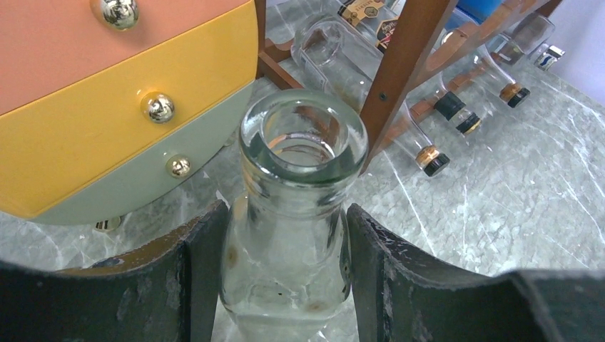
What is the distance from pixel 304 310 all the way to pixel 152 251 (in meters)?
0.073

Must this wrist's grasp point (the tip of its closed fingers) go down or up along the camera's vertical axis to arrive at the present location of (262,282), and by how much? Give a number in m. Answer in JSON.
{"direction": "down", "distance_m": 0.028}

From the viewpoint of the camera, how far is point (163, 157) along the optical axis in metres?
0.268

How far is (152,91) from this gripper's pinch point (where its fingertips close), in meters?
0.141

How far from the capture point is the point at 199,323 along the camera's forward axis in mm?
100

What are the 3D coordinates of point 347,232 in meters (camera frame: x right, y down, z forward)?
(0.021, 0.027, 0.140)

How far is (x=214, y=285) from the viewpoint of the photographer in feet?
0.388

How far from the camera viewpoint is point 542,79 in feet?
1.736

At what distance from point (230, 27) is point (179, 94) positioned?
6.6 cm

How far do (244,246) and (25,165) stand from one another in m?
0.155

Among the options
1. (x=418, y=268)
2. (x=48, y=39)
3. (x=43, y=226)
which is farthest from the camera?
(x=43, y=226)

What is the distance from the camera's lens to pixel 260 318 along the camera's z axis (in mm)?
132

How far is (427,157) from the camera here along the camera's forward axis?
1.095 ft

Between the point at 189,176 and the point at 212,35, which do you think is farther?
the point at 189,176

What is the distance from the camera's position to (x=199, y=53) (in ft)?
0.751

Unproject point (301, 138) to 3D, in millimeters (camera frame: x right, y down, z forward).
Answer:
(0, -13, 118)

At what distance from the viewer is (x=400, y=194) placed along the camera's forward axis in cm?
36.8

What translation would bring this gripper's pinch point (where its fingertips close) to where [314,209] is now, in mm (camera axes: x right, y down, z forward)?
(10, -5, -41)

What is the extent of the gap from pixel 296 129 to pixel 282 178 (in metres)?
0.029

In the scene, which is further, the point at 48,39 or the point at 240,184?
the point at 240,184

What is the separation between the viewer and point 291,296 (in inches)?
5.09

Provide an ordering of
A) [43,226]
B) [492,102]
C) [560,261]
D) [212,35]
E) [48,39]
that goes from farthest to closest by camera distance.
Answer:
1. [492,102]
2. [560,261]
3. [43,226]
4. [212,35]
5. [48,39]

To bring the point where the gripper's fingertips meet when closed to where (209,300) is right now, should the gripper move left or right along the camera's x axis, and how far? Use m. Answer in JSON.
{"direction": "left", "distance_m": 0.028}

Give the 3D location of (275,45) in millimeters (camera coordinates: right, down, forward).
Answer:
(-38, -185, 447)

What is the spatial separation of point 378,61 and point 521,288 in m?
0.393

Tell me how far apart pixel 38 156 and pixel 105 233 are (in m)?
0.144

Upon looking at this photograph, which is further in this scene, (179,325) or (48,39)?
(48,39)
